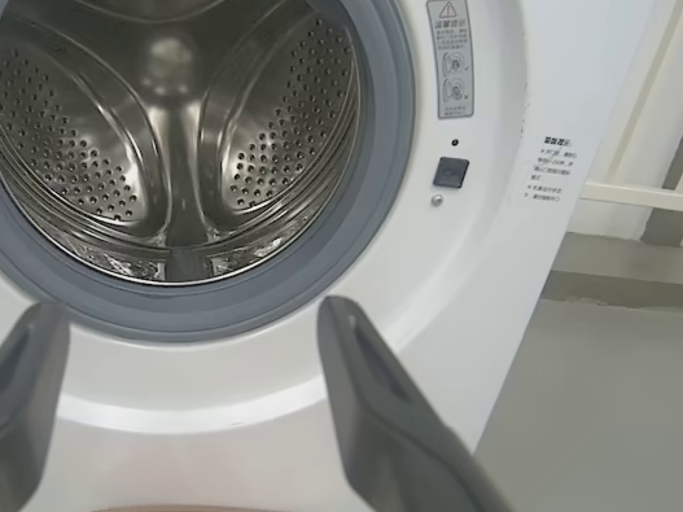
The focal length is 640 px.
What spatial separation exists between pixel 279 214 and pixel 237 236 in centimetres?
3.7

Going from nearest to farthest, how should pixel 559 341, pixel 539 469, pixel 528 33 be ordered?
pixel 528 33 → pixel 539 469 → pixel 559 341

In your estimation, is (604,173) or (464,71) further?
(604,173)

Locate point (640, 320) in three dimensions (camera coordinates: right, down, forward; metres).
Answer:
(0.670, 0.149, 1.616)

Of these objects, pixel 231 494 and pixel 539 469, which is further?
pixel 539 469

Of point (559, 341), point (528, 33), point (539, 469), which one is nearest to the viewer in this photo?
point (528, 33)

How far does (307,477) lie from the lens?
1.834ft

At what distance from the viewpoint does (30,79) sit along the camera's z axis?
0.410 meters

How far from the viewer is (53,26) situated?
1.351ft

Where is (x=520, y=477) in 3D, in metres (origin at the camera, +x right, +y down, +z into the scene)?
(0.245, 0.313, 0.957)

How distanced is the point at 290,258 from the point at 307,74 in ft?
0.464

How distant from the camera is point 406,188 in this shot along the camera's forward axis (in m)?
0.484

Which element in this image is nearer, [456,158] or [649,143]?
[456,158]

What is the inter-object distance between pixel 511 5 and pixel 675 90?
127.5 cm

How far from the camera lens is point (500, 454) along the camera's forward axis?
0.986 meters

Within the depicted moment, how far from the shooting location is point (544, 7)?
16.77 inches

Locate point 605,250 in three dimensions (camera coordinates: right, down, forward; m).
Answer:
(0.607, -0.012, 1.650)

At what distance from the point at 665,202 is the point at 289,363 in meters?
1.312

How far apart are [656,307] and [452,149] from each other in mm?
1327

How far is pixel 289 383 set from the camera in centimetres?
53.7

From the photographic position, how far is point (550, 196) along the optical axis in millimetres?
482

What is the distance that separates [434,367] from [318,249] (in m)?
0.134

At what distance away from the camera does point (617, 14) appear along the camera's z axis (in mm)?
431
